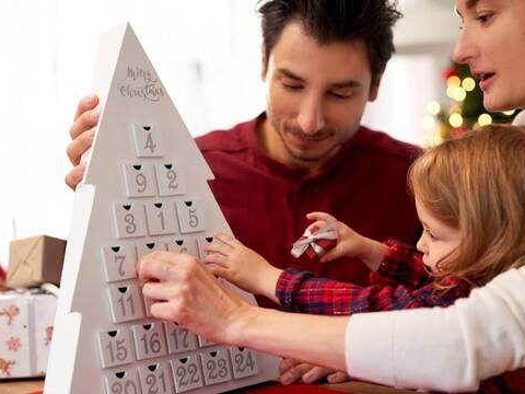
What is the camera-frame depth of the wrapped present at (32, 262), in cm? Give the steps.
Edges: (7, 261), (63, 261)
Actual size parallel to the image plane ≈ 10.8 cm
Size in the image = 63 - 7 = 56 px
Focal length ≈ 730 px
Distance from the camera = focal length × actual size / size in the image = 730 × 10.8 / 56 = 140.8 cm
